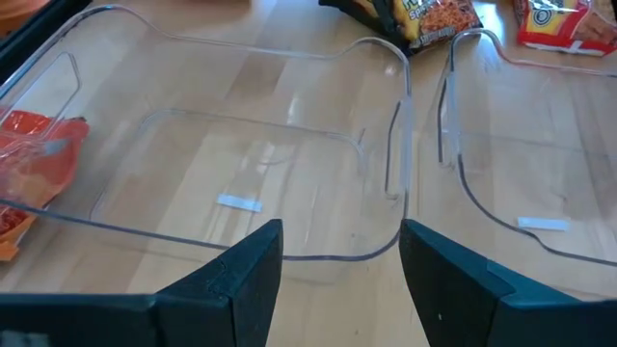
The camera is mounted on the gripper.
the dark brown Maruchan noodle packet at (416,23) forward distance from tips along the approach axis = 28.6 cm
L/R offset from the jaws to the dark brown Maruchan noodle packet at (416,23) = right by 10.6 cm
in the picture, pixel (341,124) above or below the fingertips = above
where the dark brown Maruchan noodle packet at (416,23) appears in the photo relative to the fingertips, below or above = above
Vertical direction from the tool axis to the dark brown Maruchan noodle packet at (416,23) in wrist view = up
